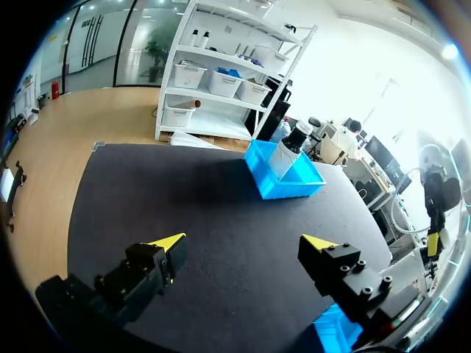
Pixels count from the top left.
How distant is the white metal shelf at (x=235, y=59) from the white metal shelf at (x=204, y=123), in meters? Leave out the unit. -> 0.803
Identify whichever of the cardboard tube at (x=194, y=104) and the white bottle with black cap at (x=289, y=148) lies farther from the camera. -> cardboard tube
